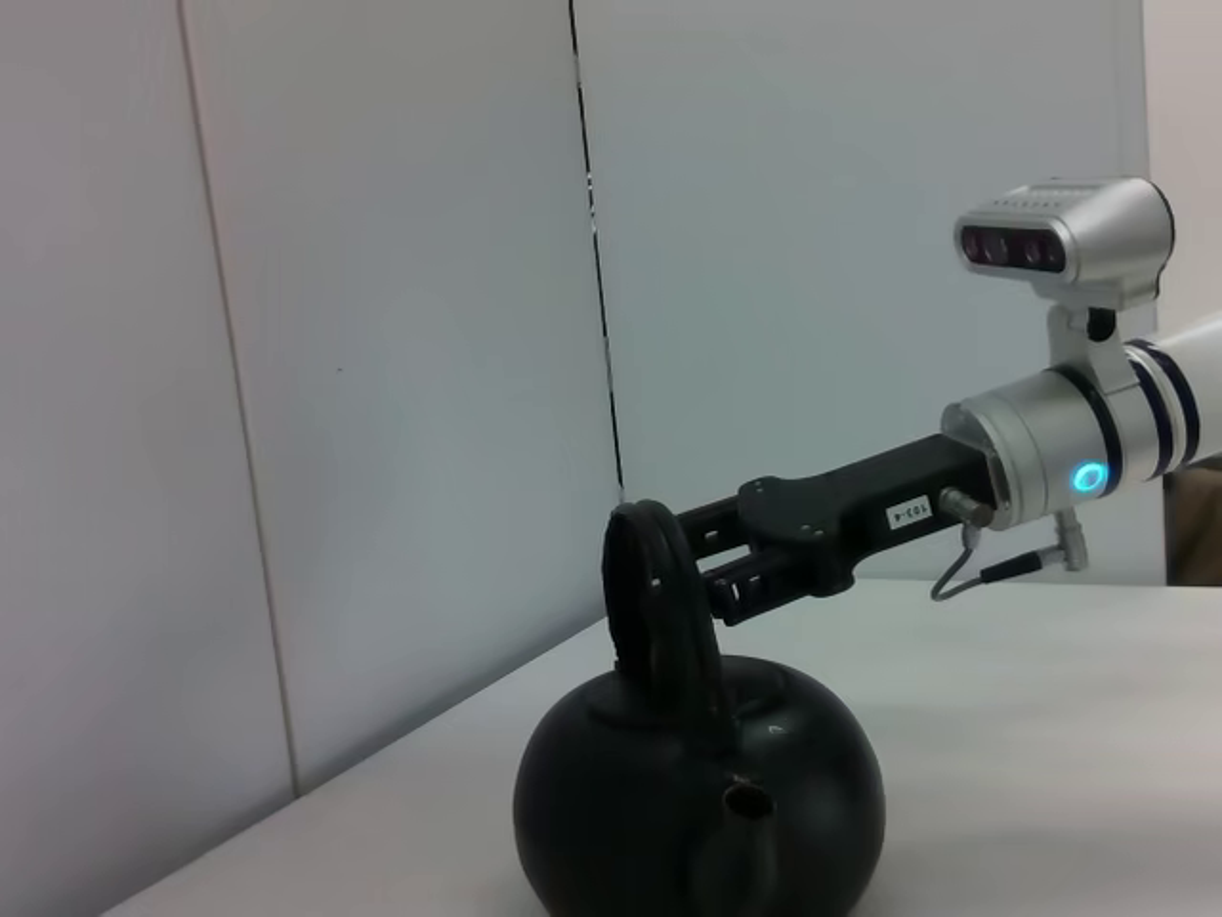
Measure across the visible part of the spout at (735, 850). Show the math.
True size ≈ 2.2 cm
Edges: (701, 850), (774, 850)
Apparent size = 774 - 701 = 73 px
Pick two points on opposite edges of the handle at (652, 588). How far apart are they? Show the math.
True size ≈ 7.8 cm
Edges: (634, 502), (684, 734)
Apparent size = sqrt((684 - 634)^2 + (734 - 502)^2) = 237 px
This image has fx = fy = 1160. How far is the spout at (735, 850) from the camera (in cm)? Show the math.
Distance from the camera = focal length * true size / apparent size = 1160 * 2.2 / 73 = 35.0 cm
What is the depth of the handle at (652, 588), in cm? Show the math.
Distance from the camera = focal length * true size / apparent size = 1160 * 7.8 / 237 = 38.2 cm
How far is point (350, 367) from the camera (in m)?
0.664
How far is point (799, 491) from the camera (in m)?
0.455
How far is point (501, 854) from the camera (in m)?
0.503
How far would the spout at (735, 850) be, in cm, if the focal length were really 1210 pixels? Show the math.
Distance from the camera = focal length * true size / apparent size = 1210 * 2.2 / 73 = 36.5 cm
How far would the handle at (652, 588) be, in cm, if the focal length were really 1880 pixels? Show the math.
Distance from the camera = focal length * true size / apparent size = 1880 * 7.8 / 237 = 61.9 cm
